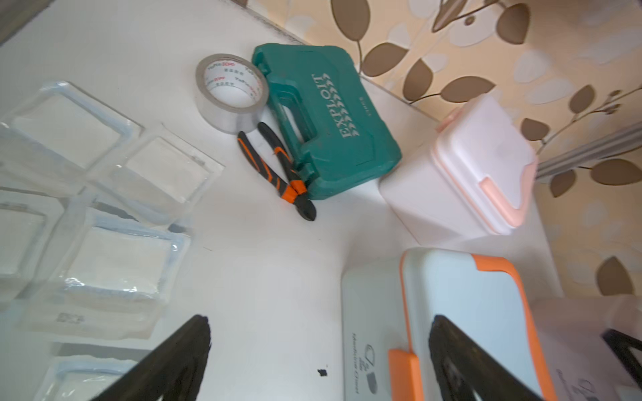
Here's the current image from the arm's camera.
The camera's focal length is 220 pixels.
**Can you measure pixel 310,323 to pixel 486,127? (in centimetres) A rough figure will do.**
roughly 37 centimetres

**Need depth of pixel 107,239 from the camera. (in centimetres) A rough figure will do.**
Somewhere near 23 centimetres.

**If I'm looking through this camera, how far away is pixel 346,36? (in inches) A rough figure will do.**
Roughly 19 inches.

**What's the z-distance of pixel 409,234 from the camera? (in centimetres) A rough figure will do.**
It's roughly 41 centimetres from the lens.

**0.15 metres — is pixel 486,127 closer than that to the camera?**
No

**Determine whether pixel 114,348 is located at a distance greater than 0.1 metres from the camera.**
Yes

